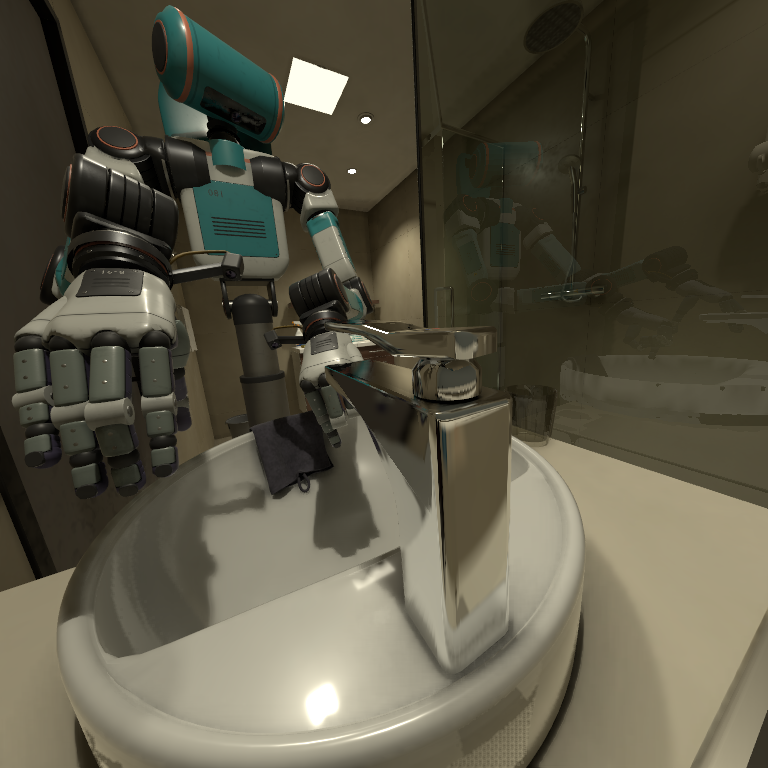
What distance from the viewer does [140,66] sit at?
4.307ft

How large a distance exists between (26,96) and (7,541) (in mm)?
1066

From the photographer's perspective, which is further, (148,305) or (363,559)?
(363,559)

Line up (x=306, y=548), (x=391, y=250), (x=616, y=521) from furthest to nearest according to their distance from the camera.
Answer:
1. (x=391, y=250)
2. (x=306, y=548)
3. (x=616, y=521)

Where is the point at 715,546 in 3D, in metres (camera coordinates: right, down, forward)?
(0.329, 0.161, 0.276)

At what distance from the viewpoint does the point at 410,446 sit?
0.130 meters

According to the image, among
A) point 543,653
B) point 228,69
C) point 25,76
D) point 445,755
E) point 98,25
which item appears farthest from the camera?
point 98,25

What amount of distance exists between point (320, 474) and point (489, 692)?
400 mm

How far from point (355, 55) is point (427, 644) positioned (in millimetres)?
2093

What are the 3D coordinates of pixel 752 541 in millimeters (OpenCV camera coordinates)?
(369, 158, 278)

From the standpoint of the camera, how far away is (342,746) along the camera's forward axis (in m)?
0.109

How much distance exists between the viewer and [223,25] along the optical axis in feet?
3.818

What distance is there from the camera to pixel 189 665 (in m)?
0.148

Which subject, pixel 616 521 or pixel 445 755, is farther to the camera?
pixel 616 521

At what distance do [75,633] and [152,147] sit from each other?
816 millimetres

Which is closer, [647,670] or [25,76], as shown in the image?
[647,670]

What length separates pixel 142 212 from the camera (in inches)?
9.79

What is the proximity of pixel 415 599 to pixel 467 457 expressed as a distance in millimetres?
95

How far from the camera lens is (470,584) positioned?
0.429ft

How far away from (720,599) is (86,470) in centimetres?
46.4

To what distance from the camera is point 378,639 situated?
153mm

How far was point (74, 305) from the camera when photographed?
6.95 inches

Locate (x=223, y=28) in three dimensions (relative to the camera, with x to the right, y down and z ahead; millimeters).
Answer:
(-679, -1504, 1175)
